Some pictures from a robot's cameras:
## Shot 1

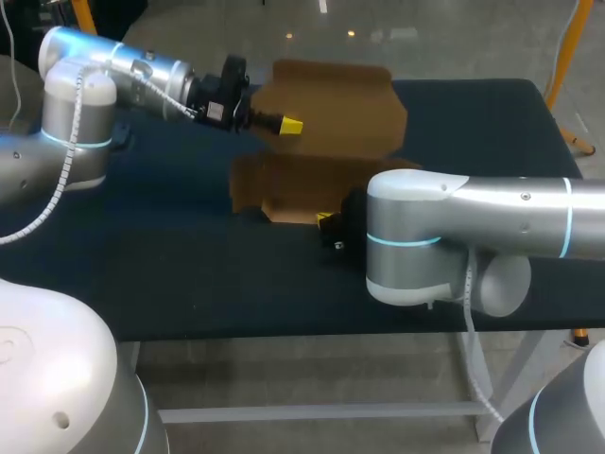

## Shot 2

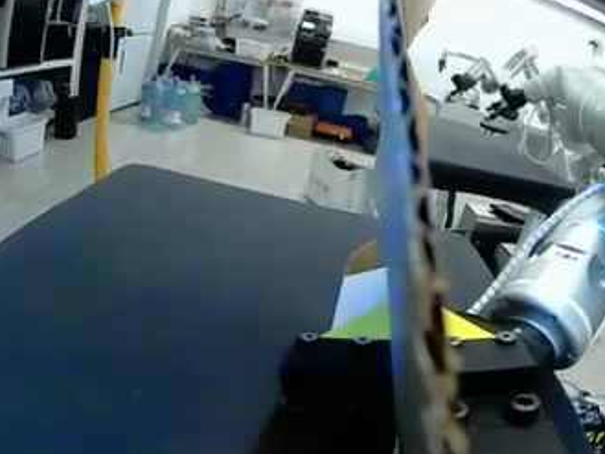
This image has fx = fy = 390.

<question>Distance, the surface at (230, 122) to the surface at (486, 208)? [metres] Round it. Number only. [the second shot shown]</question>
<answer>3.0</answer>
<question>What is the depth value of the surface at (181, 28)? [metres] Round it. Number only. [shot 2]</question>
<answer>4.0</answer>
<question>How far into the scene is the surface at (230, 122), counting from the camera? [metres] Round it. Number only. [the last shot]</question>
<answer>4.2</answer>
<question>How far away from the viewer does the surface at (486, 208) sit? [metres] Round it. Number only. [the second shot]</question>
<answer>2.1</answer>
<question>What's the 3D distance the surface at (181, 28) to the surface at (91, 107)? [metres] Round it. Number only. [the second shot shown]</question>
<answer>1.5</answer>
